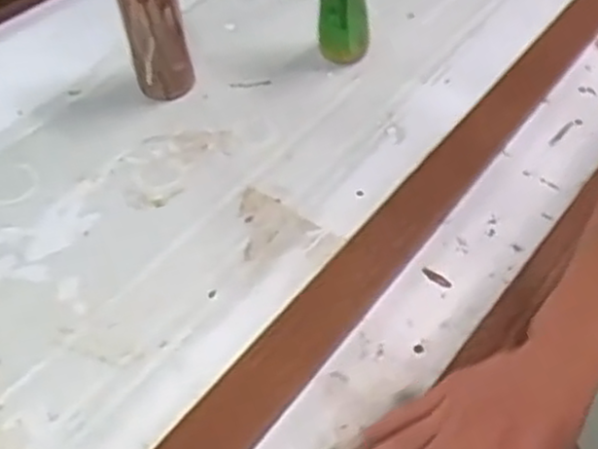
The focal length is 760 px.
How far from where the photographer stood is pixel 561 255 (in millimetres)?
564

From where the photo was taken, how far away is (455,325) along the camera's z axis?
2.130ft

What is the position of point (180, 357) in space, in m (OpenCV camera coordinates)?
(-0.094, 0.108, 0.651)

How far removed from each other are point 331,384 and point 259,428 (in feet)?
0.211

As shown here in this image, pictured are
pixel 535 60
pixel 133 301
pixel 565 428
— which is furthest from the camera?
pixel 535 60

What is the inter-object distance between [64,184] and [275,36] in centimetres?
31.7

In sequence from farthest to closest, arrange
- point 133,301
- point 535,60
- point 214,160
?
point 535,60
point 214,160
point 133,301

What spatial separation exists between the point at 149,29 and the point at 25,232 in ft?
0.760

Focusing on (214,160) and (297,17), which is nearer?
(214,160)

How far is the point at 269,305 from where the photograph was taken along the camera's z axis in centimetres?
68.8

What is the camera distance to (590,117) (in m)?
0.820

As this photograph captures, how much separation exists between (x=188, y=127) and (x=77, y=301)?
229 millimetres

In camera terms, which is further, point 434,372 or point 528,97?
point 528,97

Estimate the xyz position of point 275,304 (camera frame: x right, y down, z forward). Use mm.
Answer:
(-19, 70, 689)

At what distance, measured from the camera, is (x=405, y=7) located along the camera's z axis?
949 mm

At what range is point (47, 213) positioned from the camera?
766 mm

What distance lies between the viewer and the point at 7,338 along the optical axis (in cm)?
66.9

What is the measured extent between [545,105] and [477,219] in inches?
7.83

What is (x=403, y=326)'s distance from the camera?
65.2cm

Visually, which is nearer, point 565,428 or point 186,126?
point 565,428

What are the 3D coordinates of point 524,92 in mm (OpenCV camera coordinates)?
(262, -154, 853)

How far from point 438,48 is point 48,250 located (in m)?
0.493

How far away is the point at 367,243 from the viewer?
70.7 centimetres
